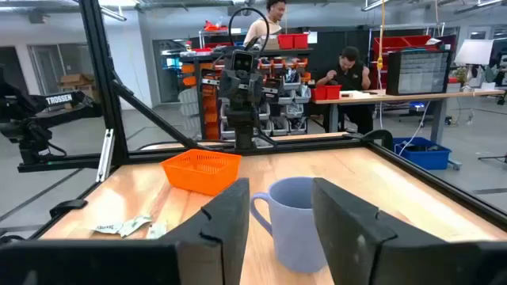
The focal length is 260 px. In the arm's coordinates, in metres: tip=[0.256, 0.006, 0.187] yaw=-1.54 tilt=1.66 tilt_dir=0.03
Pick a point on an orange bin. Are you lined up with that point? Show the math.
Orange bin: at (198, 178)
Spot straight below the gripper: below the image
Error right in the image ≈ -0.134 m
Error up in the image ≈ 0.378 m
Image right, in the arm's axes = (cos(yaw), sin(yaw)) = (cos(-1.54), sin(-1.54)) = (0.031, -1.000)
Image up, in the arm's axes = (-sin(yaw), cos(yaw)) = (1.000, 0.031)
Move = error right × image right + error up × image up = -0.134 × (0.031, -1.000) + 0.378 × (1.000, 0.031) = (0.374, 0.146) m
New position = tip + move = (0.256, 0.006) + (0.374, 0.146) = (0.630, 0.152) m
Length of the move = √(0.374² + 0.146²) = 0.401 m
Lined up (within 0.02 m)? 0.401 ≥ 0.02, so no
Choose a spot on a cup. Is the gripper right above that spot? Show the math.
Cup: at (291, 229)
Spot straight below the gripper: below the image
Error right in the image ≈ 0.023 m
Error up in the image ≈ 0.160 m
Image right, in the arm's axes = (cos(yaw), sin(yaw)) = (cos(-1.54), sin(-1.54)) = (0.031, -1.000)
Image up, in the arm's axes = (-sin(yaw), cos(yaw)) = (1.000, 0.031)
Move = error right × image right + error up × image up = 0.023 × (0.031, -1.000) + 0.160 × (1.000, 0.031) = (0.161, -0.018) m
New position = tip + move = (0.256, 0.006) + (0.161, -0.018) = (0.417, -0.012) m
Length of the move = √(0.161² + (-0.018)²) = 0.162 m
Lined up (within 0.02 m)? 0.162 ≥ 0.02, so no
